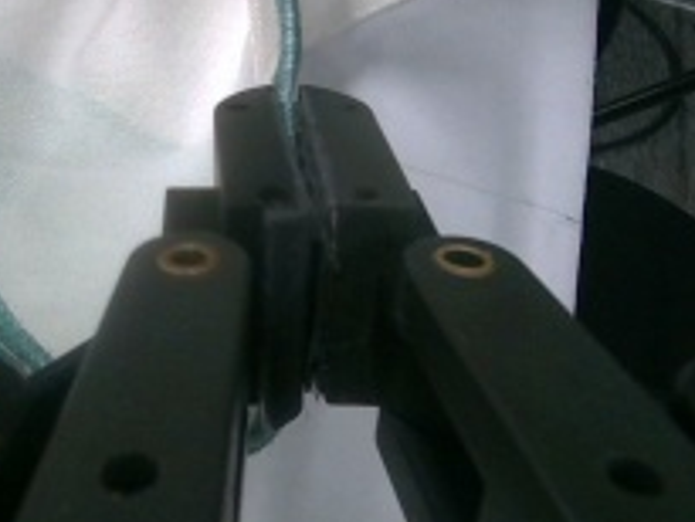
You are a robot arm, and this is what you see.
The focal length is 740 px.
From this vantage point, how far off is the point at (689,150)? 1166 millimetres
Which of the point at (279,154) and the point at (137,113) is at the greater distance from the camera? the point at (137,113)
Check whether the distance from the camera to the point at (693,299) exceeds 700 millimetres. no
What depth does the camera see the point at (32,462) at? 61 millimetres
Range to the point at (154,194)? 162 millimetres
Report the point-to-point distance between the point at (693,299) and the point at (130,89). 270 millimetres
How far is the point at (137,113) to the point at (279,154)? 81 millimetres
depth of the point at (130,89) 167 millimetres
